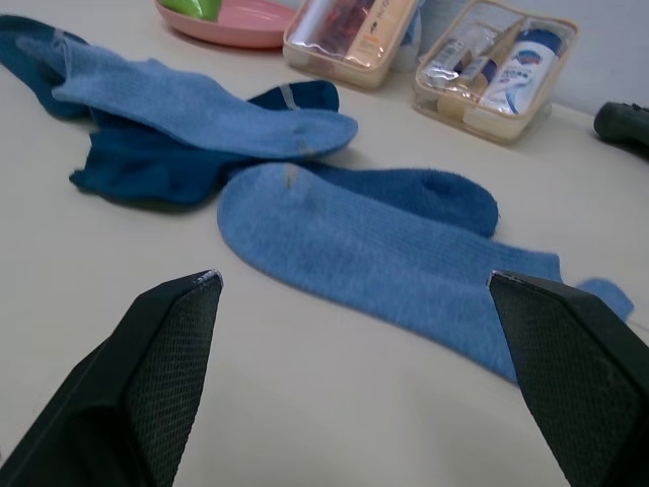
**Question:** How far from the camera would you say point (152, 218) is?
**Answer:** 20.7 centimetres

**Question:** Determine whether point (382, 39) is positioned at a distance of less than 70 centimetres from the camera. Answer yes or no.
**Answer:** Yes

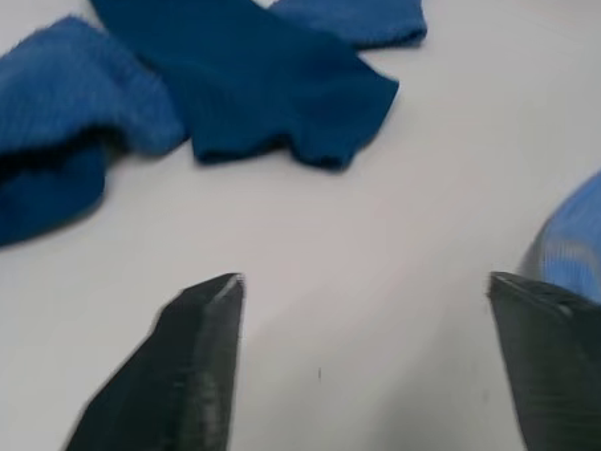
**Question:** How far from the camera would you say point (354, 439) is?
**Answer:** 12.1 centimetres

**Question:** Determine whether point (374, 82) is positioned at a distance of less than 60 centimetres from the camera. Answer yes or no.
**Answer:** Yes

